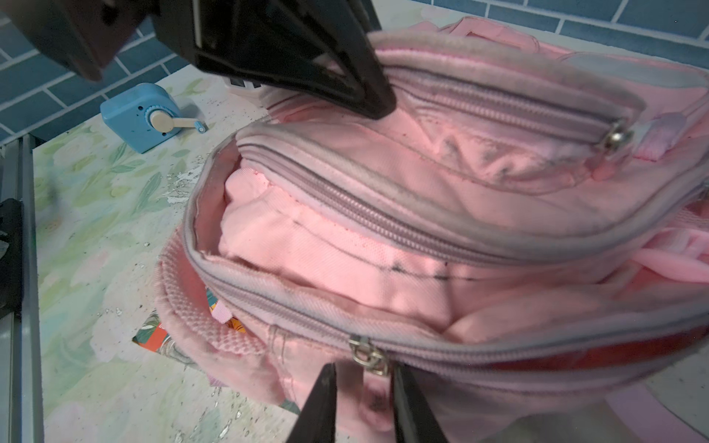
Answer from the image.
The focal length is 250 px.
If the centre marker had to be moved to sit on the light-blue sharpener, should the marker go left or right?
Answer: Left
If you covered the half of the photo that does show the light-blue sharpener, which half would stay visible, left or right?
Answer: Right
